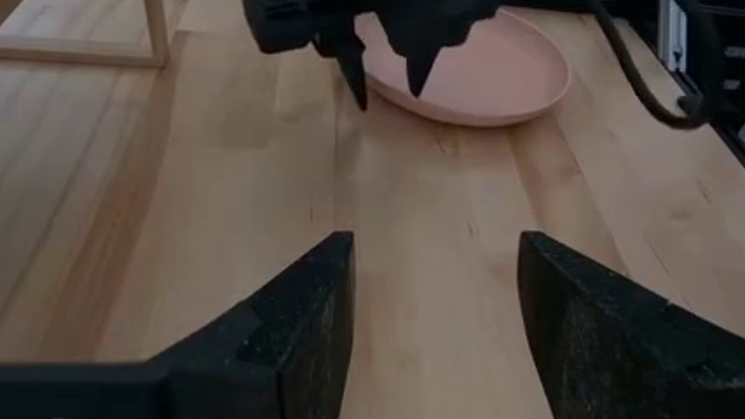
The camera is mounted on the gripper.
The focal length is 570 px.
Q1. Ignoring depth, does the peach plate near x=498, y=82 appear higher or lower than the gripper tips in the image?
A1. higher

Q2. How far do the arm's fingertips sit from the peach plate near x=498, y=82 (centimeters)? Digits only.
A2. 40.8

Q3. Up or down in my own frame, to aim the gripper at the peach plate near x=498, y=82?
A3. down

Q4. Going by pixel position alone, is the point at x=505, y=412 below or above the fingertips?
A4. below

